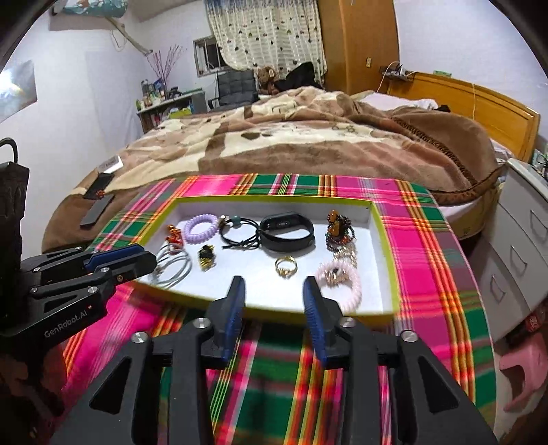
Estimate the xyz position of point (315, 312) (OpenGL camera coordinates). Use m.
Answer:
(0.019, -0.037, -0.088)

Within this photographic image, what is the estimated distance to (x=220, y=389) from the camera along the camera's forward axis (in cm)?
12.9

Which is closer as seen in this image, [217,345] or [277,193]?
[217,345]

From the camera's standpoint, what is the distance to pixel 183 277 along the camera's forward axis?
0.719 feet

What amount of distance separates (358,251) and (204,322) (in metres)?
0.195

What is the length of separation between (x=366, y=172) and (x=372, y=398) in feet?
1.688

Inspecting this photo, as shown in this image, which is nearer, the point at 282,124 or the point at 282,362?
the point at 282,362

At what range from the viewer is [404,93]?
1210 millimetres

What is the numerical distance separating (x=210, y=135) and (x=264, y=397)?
2.970 ft

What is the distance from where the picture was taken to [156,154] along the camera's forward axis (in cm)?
73.8

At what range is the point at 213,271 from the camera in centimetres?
22.3

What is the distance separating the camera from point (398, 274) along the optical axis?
0.193 meters

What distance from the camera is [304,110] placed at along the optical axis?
36.68 inches

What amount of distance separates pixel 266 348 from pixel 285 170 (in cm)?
45.5

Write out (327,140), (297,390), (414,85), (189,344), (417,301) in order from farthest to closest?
(414,85) → (327,140) → (417,301) → (297,390) → (189,344)

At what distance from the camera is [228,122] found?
0.946 metres

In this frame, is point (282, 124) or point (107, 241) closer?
point (107, 241)

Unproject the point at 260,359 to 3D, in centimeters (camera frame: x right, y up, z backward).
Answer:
(-0.9, -10.5, -14.8)

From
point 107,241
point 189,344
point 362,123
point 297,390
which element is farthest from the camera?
point 362,123

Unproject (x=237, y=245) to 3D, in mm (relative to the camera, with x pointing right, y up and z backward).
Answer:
(-41, -18, -244)

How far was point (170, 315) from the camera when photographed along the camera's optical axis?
0.603 ft

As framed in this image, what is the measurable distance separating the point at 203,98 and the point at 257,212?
2498 mm

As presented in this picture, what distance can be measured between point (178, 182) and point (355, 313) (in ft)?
1.345
